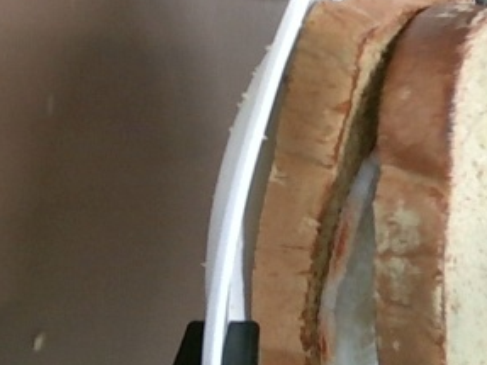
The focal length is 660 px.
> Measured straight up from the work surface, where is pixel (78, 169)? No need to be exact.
It's 0 cm up.
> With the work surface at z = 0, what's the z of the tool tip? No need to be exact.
The drop is 7 cm.
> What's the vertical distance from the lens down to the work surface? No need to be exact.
The camera is at 14 cm.
